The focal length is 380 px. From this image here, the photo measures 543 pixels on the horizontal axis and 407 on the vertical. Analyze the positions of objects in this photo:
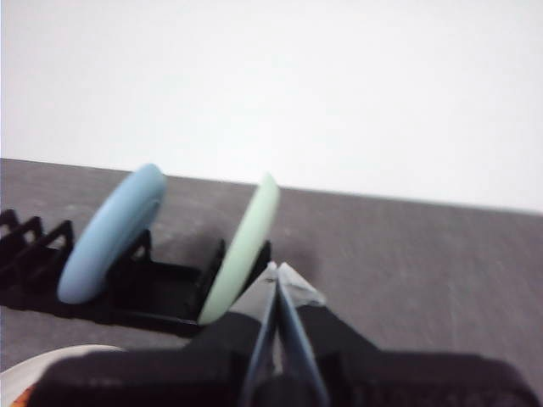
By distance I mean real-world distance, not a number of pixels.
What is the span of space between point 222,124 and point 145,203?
42.4cm

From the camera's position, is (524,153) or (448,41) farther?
(524,153)

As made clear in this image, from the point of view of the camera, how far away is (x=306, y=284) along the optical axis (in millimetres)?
131

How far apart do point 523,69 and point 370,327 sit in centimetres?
55.6

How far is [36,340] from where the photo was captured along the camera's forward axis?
0.448m

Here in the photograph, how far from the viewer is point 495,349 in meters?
0.463

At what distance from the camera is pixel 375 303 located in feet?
1.731

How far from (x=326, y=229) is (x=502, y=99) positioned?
41.1cm

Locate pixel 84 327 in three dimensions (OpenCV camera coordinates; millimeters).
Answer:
(-236, 153, 469)

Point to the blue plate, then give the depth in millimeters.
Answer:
(109, 233), 401 millimeters

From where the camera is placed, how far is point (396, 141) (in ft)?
2.581

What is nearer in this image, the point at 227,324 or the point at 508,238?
the point at 227,324

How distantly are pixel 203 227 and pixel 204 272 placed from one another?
0.223m

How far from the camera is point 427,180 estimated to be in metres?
0.810

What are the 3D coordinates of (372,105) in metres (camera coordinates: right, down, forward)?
(0.189, -0.194, 0.764)

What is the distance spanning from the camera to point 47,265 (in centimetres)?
53.6

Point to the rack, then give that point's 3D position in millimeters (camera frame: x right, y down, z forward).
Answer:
(153, 296), at (-170, 128, 520)

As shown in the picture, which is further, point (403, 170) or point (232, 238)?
point (403, 170)

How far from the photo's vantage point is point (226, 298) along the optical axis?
0.384 meters
